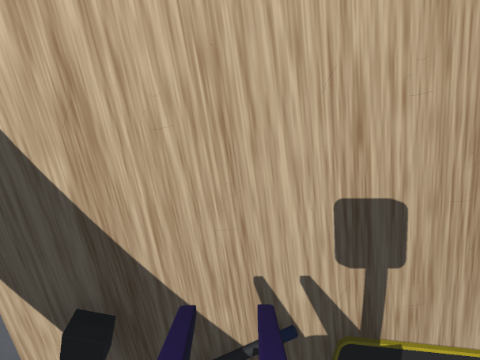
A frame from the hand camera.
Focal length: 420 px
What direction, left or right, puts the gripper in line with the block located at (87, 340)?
Left
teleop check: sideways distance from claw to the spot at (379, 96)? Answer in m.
Right: 0.093 m
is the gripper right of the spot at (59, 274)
Yes
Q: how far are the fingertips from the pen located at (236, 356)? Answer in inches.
~6.9 in
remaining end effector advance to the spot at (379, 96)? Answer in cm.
~11.8 cm
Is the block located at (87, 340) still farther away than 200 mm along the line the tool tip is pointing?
No
